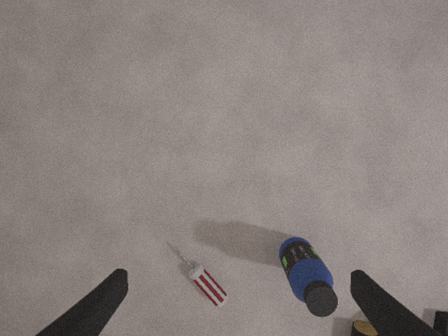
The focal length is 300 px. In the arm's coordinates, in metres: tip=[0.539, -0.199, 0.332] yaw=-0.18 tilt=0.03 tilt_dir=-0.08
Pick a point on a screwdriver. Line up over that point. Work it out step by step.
Screwdriver: pixel (205, 282)
Where the gripper would land: (232, 171)
Gap right in the picture ≈ -0.033 m
Gap up in the picture ≈ -0.139 m
Picture right, in the arm's axes = (cos(yaw), sin(yaw)) = (cos(-0.18), sin(-0.18)) = (0.984, -0.179)
Picture up, in the arm's axes = (-sin(yaw), cos(yaw)) = (0.179, 0.984)
Move = gap right × picture right + gap up × picture up = -0.033 × (0.984, -0.179) + (-0.139) × (0.179, 0.984) = (-0.057, -0.131) m
Goal = tip + move = (0.539, -0.199) + (-0.057, -0.131) = (0.482, -0.330) m
Length of the move = √((-0.057)² + (-0.131)²) = 0.143 m
Lined up before moving (within 0.02 m)? 0.143 ≥ 0.02, so no
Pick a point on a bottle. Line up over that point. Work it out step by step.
Bottle: pixel (308, 276)
Where the gripper would land: (232, 171)
Gap right in the picture ≈ 0.076 m
Gap up in the picture ≈ -0.095 m
Picture right, in the arm's axes = (cos(yaw), sin(yaw)) = (cos(-0.18), sin(-0.18)) = (0.984, -0.179)
Picture up, in the arm's axes = (-sin(yaw), cos(yaw)) = (0.179, 0.984)
Move = gap right × picture right + gap up × picture up = 0.076 × (0.984, -0.179) + (-0.095) × (0.179, 0.984) = (0.058, -0.107) m
Goal = tip + move = (0.539, -0.199) + (0.058, -0.107) = (0.597, -0.306) m
Length of the move = √(0.058² + (-0.107)²) = 0.122 m
Lined up before moving (within 0.02 m)? 0.122 ≥ 0.02, so no
